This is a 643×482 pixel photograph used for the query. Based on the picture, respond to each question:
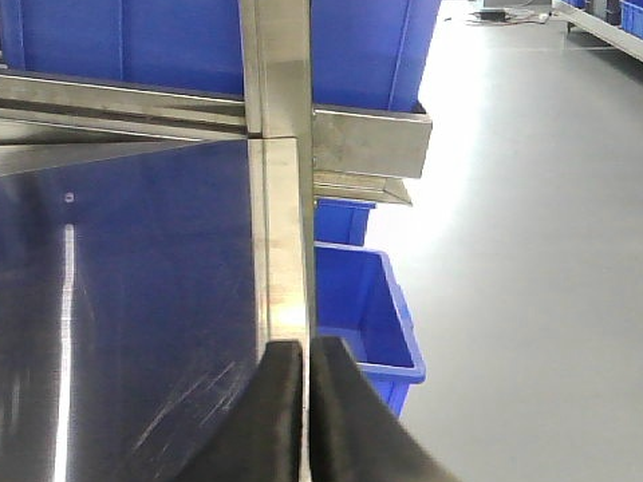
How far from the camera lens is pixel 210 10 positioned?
2.229 feet

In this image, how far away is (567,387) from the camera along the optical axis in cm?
150.1

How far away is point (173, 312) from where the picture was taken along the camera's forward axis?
0.392 metres

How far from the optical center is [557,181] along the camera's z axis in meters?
2.414

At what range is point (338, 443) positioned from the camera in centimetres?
8.3

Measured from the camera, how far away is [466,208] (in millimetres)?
2249

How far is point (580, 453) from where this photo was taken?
1.343 m

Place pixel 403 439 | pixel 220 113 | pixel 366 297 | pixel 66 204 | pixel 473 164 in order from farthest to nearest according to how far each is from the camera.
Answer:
pixel 473 164 > pixel 366 297 > pixel 220 113 > pixel 66 204 > pixel 403 439

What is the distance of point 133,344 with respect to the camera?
0.365 m

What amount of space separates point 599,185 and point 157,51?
2048mm

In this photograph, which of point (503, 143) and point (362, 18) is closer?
point (362, 18)

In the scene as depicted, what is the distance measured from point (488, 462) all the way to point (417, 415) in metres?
0.176

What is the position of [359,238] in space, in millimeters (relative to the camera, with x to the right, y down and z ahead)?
(76, -4, 1318)

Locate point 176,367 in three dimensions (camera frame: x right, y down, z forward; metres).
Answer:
(-0.076, 0.066, 0.349)

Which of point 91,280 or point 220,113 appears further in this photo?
point 220,113

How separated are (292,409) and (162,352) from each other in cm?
28.2

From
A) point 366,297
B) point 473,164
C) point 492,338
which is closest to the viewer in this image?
point 366,297

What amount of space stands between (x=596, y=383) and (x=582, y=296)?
0.344m

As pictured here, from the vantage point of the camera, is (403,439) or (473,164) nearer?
(403,439)

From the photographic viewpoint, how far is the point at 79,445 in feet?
0.987

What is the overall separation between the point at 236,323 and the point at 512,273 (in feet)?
5.334

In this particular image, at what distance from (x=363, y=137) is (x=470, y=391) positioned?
3.079 feet

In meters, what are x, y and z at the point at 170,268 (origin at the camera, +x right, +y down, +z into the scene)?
(-0.099, 0.018, 0.435)
